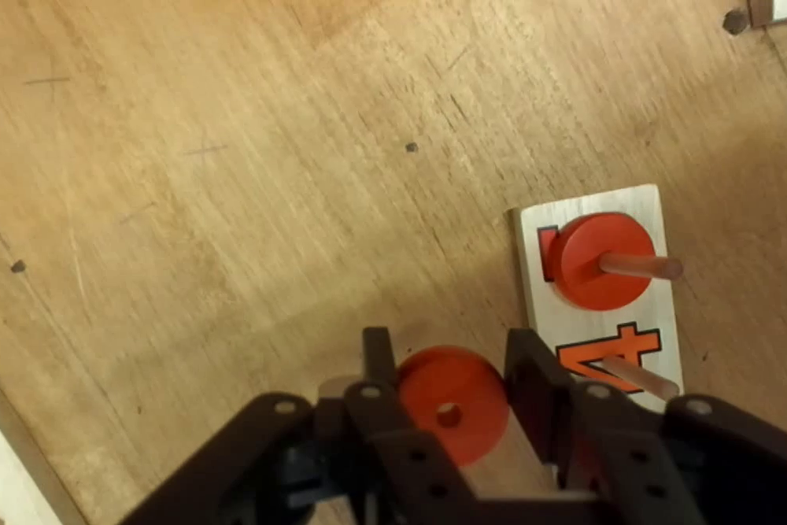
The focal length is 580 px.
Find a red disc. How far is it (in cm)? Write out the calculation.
Pixel: (600, 233)
Opposite edges: (592, 215), (613, 309)
Size in pixels = sqrt((613 - 592)^2 + (309 - 215)^2) = 96 px
True size: about 3.8 cm
Depth = focal length * true size / size in pixels = 580 * 3.8 / 96 = 23.0 cm
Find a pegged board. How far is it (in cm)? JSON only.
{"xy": [629, 331], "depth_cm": 23.6}
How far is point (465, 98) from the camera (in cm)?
22.9
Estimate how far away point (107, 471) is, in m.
0.249
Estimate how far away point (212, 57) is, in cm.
22.9
